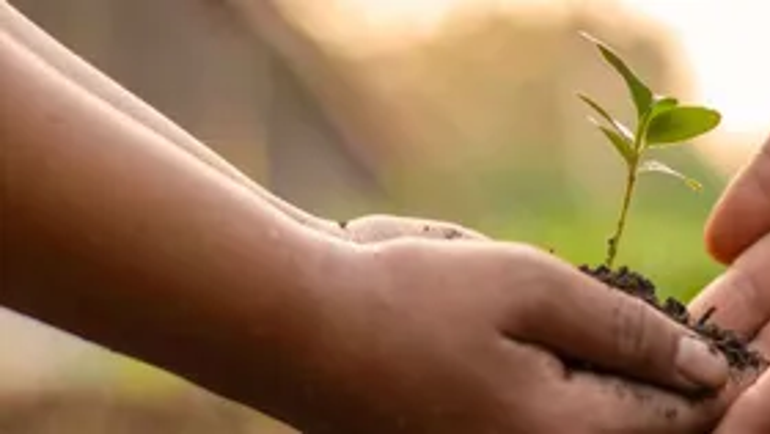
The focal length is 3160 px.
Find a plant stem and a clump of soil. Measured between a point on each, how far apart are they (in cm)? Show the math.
Plant stem: pixel (625, 212), depth: about 81.4 cm
Clump of soil: pixel (683, 317), depth: about 78.2 cm
Offset across the image: about 3.0 cm
Depth offset = 81.4 - 78.2 = 3.2 cm
Straight-line distance = sqrt(offset across the image^2 + depth offset^2) = sqrt(3.0^2 + 3.2^2) = 4.4 cm
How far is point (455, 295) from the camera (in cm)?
70.1
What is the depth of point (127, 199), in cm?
67.6
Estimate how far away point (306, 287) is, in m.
0.686
